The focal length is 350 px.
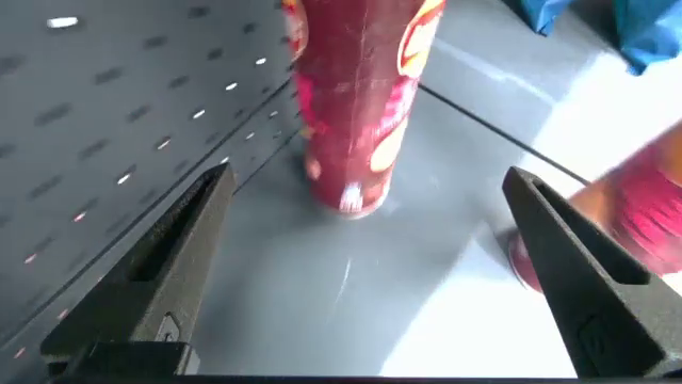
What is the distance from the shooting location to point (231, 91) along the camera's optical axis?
21.2cm

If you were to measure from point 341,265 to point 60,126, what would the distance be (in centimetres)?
17.4

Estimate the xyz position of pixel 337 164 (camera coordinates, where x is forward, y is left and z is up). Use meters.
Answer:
(0.201, 0.002, 0.019)

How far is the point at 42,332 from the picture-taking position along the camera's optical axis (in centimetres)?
19.7

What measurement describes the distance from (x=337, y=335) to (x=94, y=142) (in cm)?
17.3

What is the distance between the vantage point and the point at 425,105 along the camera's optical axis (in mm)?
322

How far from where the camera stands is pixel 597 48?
36.6 cm

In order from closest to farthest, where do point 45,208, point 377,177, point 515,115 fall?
1. point 45,208
2. point 377,177
3. point 515,115

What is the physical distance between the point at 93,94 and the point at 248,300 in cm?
14.9

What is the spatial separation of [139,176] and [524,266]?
250 mm

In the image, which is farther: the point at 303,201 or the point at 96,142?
the point at 303,201

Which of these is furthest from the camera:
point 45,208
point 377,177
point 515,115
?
point 515,115

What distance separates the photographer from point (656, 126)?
322 mm

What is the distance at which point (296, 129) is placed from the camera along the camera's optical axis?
29.9 centimetres

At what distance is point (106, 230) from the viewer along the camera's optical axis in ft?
0.636

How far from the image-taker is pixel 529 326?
239 mm

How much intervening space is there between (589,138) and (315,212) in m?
0.253

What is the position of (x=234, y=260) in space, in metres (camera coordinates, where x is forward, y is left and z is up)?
(0.247, 0.074, -0.044)

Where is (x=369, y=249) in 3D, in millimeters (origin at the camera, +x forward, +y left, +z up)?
(256, -21, -37)

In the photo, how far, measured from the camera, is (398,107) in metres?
0.164

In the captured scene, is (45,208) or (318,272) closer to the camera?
(45,208)

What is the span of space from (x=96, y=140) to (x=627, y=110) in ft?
1.372

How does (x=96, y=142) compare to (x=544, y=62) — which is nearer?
(x=96, y=142)
